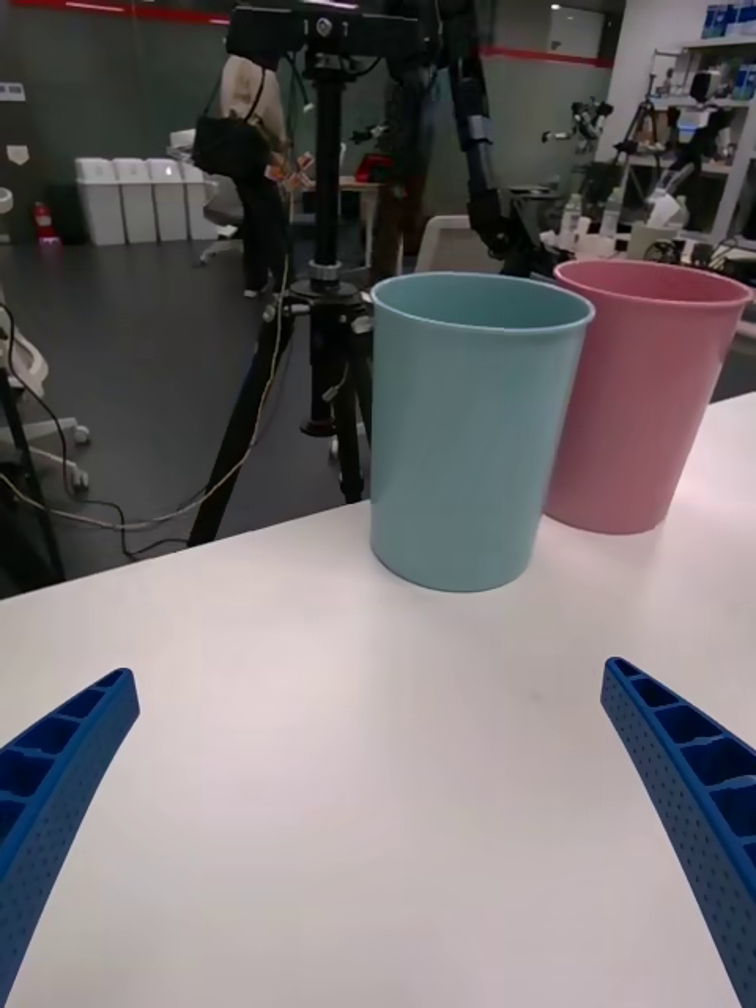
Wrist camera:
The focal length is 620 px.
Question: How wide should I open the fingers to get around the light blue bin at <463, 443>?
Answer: Roughly 14.2 centimetres

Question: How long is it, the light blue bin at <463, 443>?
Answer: Roughly 26.8 centimetres

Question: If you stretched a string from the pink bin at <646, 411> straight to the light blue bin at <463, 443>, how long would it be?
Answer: Roughly 19.3 centimetres

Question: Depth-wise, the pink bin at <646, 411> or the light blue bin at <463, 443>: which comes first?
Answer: The light blue bin

